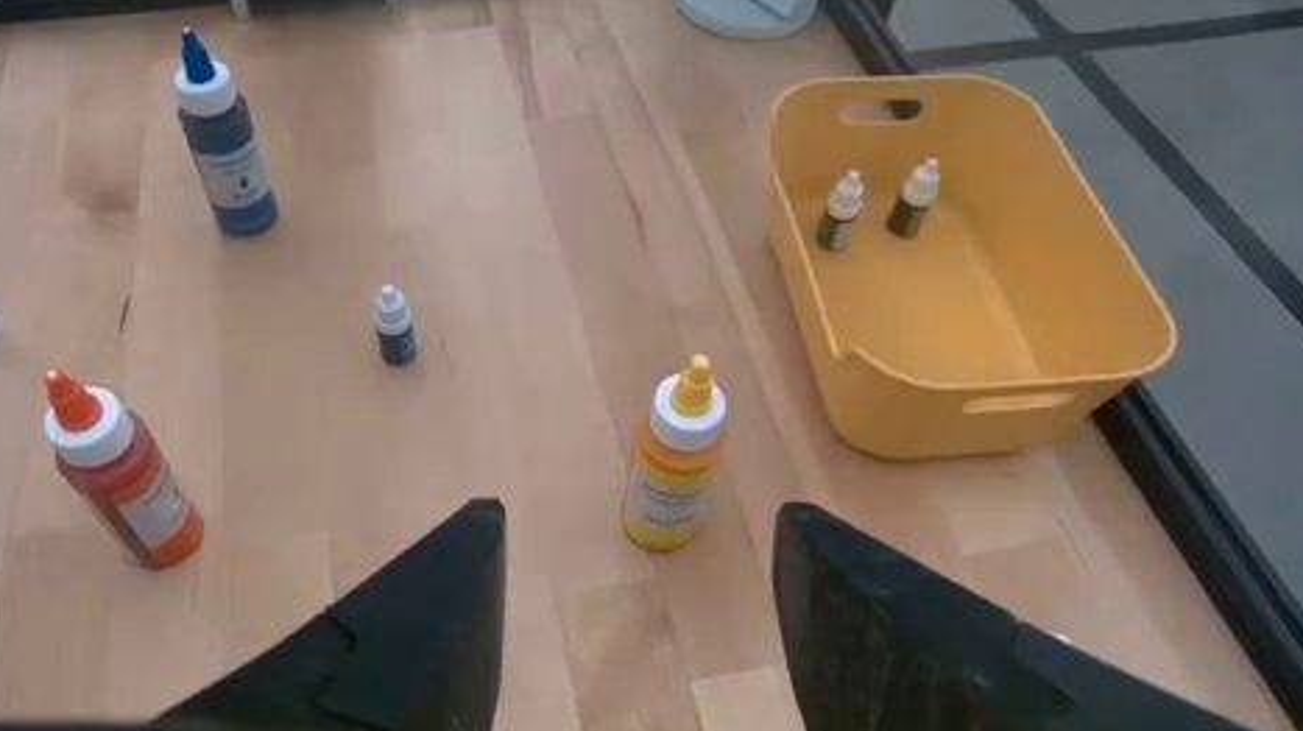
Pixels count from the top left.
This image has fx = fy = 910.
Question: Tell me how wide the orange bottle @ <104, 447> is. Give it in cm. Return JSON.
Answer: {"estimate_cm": 3.2}

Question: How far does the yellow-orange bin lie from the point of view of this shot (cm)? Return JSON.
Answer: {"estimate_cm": 48.5}

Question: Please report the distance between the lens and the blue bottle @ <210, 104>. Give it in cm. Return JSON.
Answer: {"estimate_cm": 44.5}

